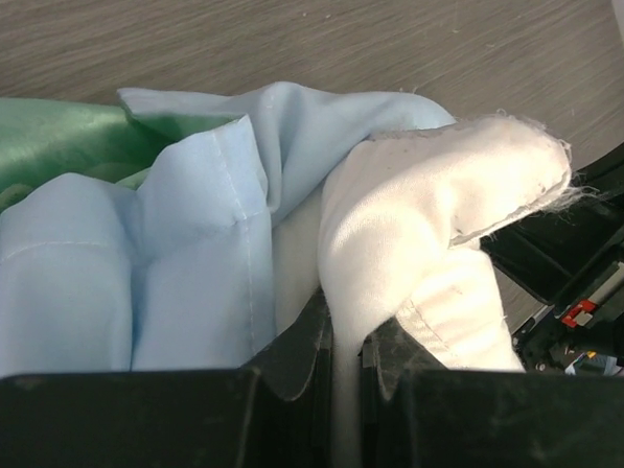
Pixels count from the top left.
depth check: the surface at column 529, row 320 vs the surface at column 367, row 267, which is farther The surface at column 529, row 320
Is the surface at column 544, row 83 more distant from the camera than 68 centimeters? Nope
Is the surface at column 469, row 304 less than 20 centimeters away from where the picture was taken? Yep
